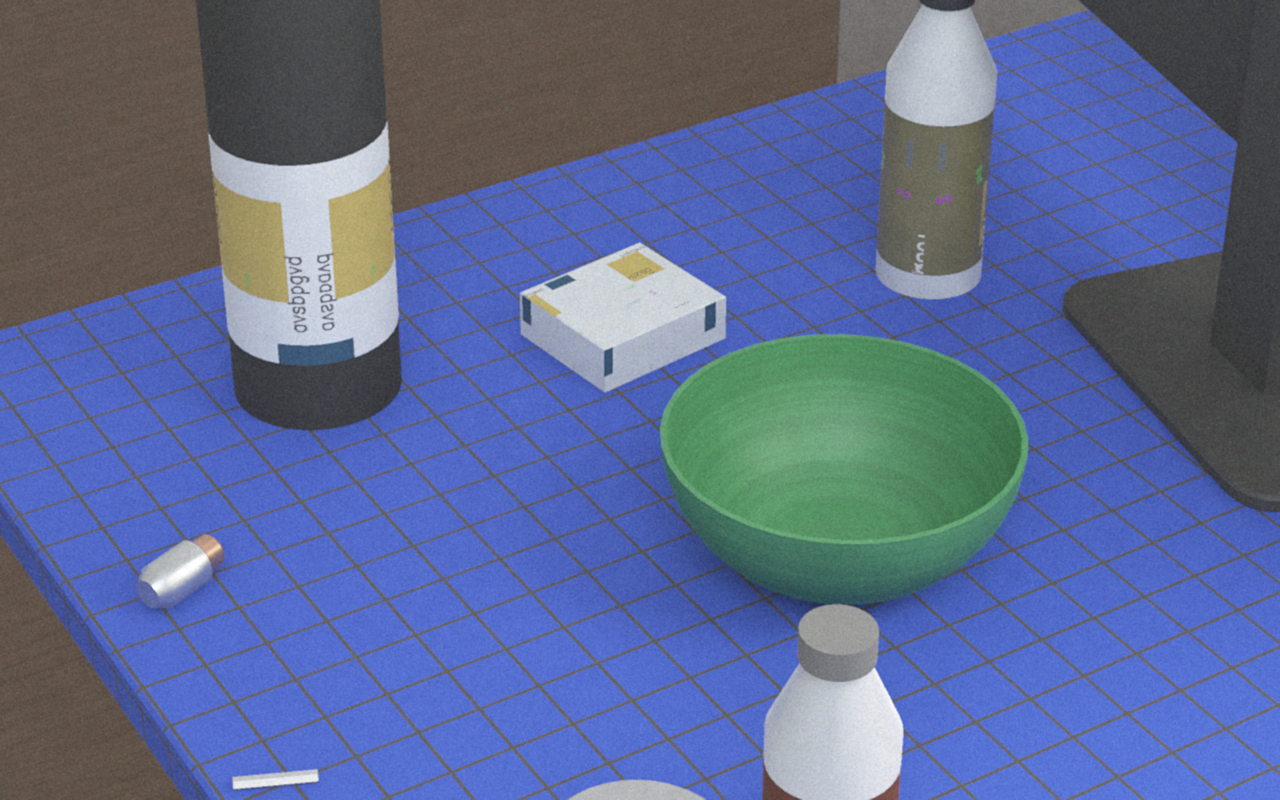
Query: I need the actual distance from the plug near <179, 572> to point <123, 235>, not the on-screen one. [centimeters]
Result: 210 centimeters.
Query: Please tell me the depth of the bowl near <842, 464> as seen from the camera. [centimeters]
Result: 138 centimeters.
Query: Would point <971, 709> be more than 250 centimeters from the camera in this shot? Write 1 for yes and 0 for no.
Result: 0
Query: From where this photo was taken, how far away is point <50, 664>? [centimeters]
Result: 267 centimeters.
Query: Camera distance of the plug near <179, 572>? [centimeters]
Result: 129 centimeters.
